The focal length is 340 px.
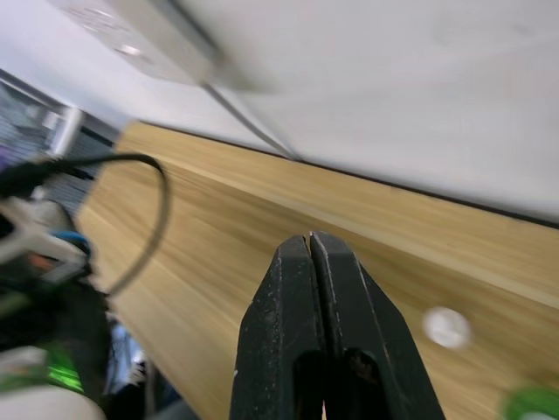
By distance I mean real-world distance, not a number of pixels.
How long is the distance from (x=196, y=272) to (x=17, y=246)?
0.835ft

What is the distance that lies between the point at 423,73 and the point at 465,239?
0.459 feet

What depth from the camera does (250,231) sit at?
0.39 meters

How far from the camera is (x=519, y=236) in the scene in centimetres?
24.5

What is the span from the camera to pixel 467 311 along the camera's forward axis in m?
0.24

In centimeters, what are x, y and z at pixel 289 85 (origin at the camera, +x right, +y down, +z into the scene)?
(0.8, -9.7, 27.1)

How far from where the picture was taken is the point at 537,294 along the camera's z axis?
22.8 centimetres

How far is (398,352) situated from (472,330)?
22.1 cm

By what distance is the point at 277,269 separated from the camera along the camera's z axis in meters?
0.07

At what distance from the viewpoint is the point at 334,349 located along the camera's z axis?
62 millimetres

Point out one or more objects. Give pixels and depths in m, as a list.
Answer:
- white cap [446,326]: 0.243 m

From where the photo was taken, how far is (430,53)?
172mm

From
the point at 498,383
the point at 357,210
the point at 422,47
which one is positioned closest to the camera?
the point at 422,47

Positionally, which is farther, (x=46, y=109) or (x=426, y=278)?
(x=46, y=109)

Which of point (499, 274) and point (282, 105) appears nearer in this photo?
point (499, 274)

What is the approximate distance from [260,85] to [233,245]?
0.18 metres

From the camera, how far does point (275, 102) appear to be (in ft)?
1.04

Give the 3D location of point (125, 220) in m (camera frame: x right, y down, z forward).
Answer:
(-0.253, 0.021, 0.557)
